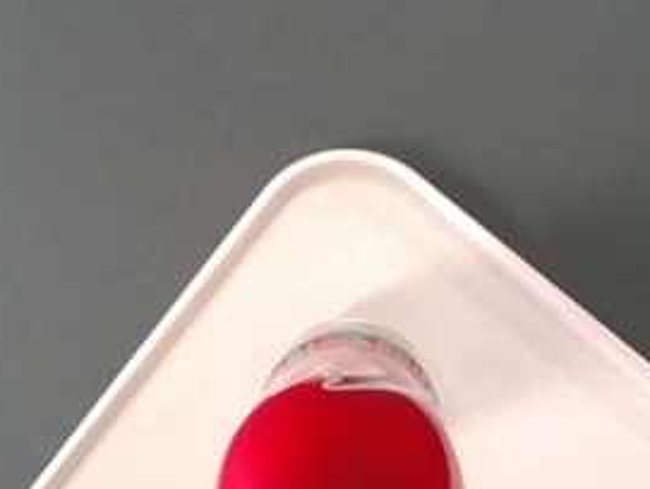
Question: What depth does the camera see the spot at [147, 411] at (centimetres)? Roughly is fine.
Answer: about 33 cm

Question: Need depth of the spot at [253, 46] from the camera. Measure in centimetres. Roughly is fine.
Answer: about 31 cm

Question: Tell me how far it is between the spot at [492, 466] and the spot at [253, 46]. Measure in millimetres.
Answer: about 165 mm

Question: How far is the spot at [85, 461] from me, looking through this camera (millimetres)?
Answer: about 334 mm

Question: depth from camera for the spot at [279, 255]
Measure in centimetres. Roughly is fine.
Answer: about 32 cm

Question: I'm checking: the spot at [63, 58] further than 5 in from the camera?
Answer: yes

